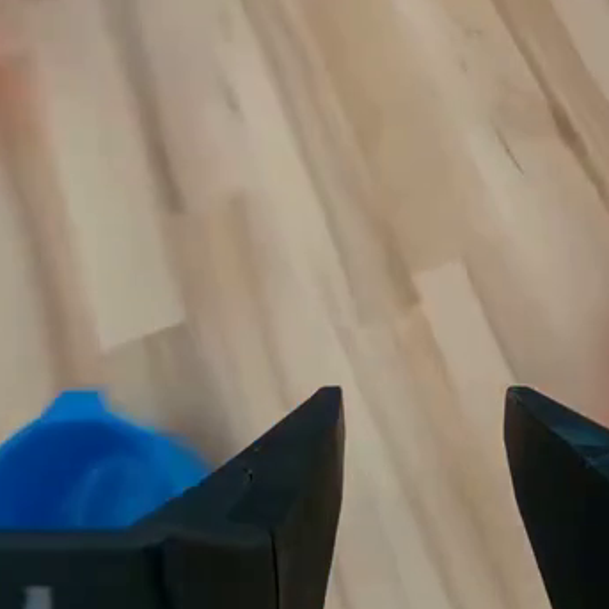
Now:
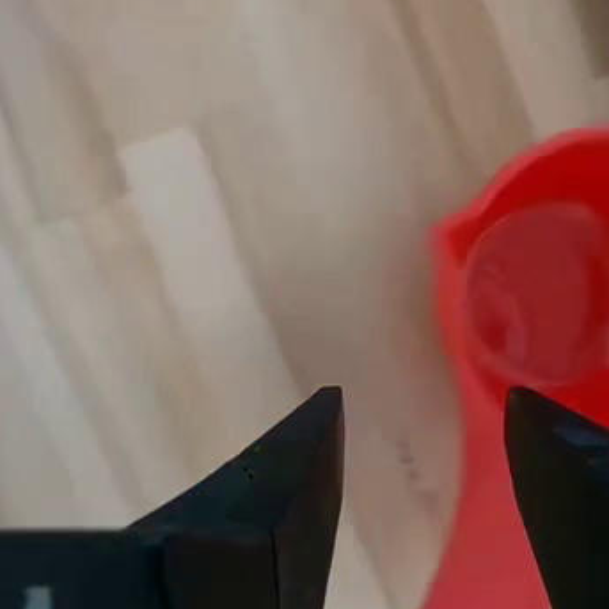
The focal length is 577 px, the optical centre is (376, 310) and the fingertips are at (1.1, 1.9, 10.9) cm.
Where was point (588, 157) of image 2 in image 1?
out of view
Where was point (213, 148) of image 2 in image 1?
[474, 271]
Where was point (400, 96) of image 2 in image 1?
[598, 233]
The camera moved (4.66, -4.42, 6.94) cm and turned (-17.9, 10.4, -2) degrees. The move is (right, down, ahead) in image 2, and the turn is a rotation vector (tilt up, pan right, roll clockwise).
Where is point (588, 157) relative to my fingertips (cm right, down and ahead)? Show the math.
In image 1: out of view, so can't triangulate
Depth ≈ 14.4 cm
Right of the camera = (x - centre x) * depth / focal length = (588 - 376) * 14.4 / 577 = 5.3 cm
Down from the camera = (y - centre y) * depth / focal length = (157 - 310) * 14.4 / 577 = -3.8 cm
Offset = (right, down, depth) - fingertips = (5.3, -3.8, 14.4) - (1.1, 1.9, 10.9) = (4.2, -5.7, 3.5) cm
Between the fingers? no
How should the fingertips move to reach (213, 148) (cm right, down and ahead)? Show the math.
In image 1: (474, 271)
Lens distortion: small
With the camera's turn undone = (474, 271) rotated by (17.9, -10.4, 2) degrees = (375, 83)
Shift in x = 375 - 213 = 162 px
Pixels from centre = 375 - 376 = -1 px
Depth = (focal length * move right - pixels from centre * move ahead) / shift = (577 * 4.66 - (-1) * 6.94) / 162 = (2688.82 - (-6.94)) / 162 = 2695.76 / 162 = 16.6 cm
Right of the camera = (x - centre x) * depth / focal length = (213 - 376) * 16.6 / 577 = -4.7 cm
Down from the camera = (y - centre y) * depth / focal length = (148 - 310) * 16.6 / 577 = -4.7 cm
Offset = (right, down, depth) - fingertips = (-4.7, -4.7, 16.6) - (1.1, 1.9, 10.9) = (-5.8, -6.6, 5.7) cm
Between the fingers? no
